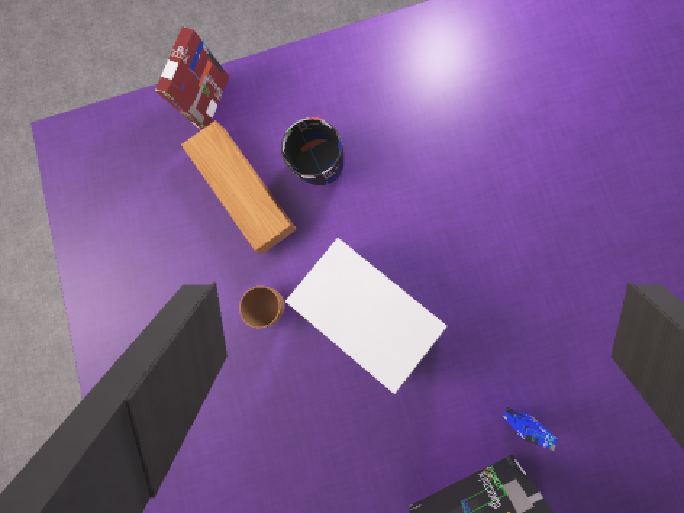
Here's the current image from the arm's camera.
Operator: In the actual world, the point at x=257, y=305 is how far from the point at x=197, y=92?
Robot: 265 mm
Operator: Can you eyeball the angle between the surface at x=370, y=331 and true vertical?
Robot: 90°
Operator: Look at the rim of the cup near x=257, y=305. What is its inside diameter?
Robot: 44 mm
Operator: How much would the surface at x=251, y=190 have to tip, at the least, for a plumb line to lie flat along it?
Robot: 90°
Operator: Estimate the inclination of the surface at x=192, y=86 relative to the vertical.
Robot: 0°
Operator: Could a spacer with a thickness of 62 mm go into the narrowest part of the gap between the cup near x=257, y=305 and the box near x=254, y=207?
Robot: no
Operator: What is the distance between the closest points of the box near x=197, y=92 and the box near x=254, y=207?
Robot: 13 mm
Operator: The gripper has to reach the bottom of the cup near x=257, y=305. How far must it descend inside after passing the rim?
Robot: 34 mm
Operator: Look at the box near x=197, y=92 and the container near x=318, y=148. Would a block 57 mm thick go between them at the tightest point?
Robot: yes
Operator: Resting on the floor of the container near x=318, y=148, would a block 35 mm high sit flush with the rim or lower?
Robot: yes
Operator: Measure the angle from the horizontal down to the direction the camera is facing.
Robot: 81°
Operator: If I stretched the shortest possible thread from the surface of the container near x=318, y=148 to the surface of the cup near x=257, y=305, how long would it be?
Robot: 133 mm
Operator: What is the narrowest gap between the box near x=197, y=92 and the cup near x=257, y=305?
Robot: 220 mm
